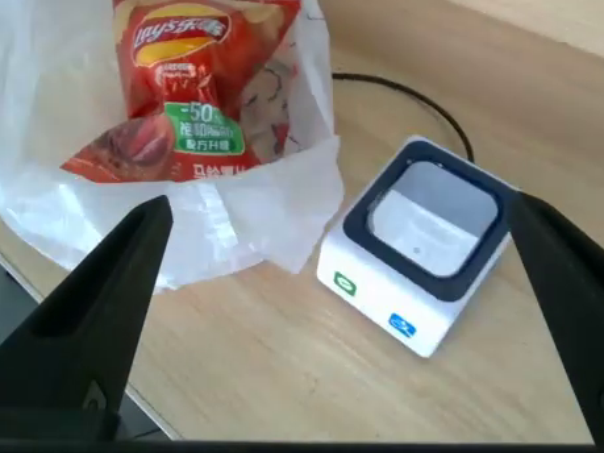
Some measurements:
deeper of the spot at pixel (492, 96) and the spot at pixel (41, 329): The spot at pixel (492, 96)
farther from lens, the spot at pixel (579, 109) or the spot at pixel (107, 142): The spot at pixel (579, 109)
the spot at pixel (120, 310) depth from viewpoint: 89mm
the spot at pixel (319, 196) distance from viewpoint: 254mm
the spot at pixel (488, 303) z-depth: 314mm
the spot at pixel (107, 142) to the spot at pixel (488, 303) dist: 297mm
